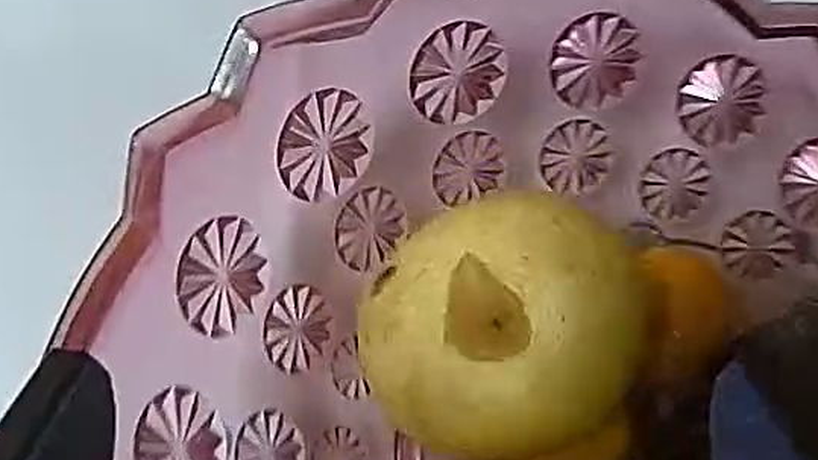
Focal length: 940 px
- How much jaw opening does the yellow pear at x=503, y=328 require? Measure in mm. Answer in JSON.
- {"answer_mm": 72}
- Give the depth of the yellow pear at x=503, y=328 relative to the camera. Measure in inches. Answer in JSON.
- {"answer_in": 8.4}
